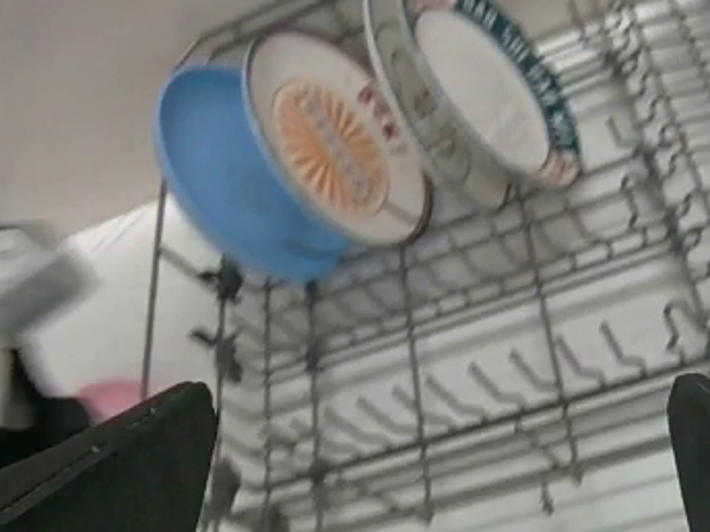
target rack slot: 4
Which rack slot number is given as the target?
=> Slot 4
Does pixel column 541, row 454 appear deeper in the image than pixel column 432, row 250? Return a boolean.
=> False
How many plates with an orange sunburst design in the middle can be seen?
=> There is one plate with an orange sunburst design.
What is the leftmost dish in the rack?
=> A blue bowl or plate
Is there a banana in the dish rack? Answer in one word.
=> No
